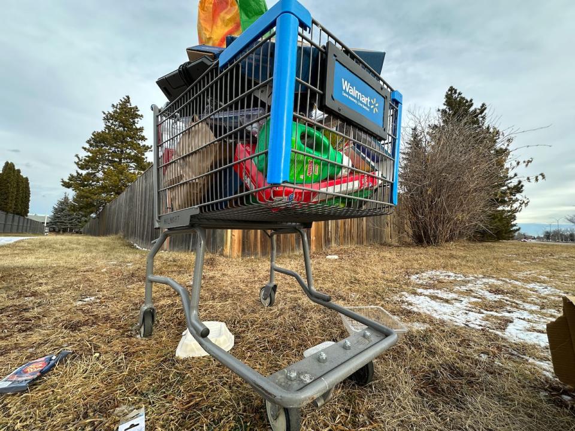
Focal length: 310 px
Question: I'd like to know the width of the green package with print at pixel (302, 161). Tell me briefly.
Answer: Probably around 16.6 cm.

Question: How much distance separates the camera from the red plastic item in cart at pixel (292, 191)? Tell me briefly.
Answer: Estimated at 82.0 cm.

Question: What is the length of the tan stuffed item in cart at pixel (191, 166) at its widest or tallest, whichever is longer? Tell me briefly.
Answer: Best guess, 32.4 cm.

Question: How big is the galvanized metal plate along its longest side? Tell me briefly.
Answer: 30.9 cm.

